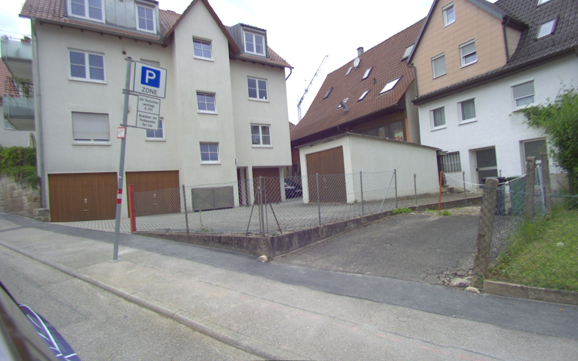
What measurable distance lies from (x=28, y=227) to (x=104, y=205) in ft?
13.4

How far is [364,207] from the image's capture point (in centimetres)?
872

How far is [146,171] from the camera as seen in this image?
1468 centimetres

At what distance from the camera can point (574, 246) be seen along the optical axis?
4.02 metres

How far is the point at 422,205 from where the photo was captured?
8.67 m

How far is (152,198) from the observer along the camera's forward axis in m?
14.6

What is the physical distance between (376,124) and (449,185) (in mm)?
7093

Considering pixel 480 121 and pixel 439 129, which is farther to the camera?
pixel 439 129

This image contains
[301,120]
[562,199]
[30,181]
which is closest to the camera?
[562,199]

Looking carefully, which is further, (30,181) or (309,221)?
(30,181)

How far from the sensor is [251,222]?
7964 mm

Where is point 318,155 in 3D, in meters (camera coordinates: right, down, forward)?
(1.40, -0.95, 12.50)

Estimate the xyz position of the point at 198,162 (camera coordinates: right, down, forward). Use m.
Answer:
(-4.26, -0.82, 14.94)

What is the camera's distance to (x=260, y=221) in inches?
303

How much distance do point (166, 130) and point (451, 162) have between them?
47.9 feet

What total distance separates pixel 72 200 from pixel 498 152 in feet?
61.5

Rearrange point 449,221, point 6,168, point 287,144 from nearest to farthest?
point 449,221 → point 6,168 → point 287,144

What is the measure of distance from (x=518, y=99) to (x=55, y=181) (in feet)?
65.3

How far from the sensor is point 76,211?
13.0m

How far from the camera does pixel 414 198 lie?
10.4m

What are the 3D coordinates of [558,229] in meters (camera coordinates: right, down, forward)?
(4.55, 0.81, 5.00)

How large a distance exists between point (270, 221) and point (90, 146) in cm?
1038
